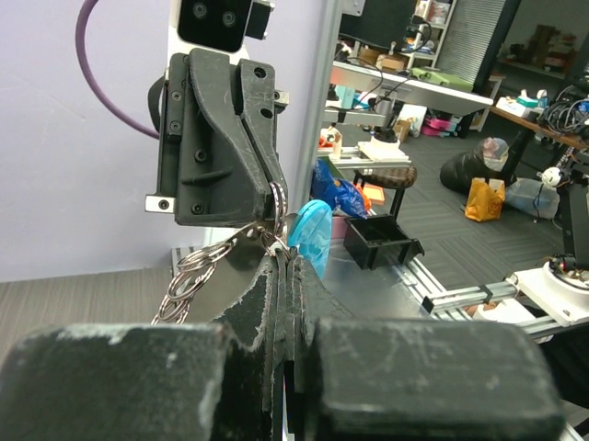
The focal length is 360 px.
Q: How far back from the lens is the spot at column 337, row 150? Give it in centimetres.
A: 136.1 cm, roughly.
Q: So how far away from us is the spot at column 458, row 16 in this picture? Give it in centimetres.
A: 437.6 cm, roughly.
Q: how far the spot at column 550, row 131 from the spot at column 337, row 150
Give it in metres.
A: About 1.785 m apart.
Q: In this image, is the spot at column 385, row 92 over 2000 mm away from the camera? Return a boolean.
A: False
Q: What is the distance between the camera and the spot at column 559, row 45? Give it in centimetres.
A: Its depth is about 482.7 cm.
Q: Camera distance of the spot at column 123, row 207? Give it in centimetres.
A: Looks like 72.3 cm.
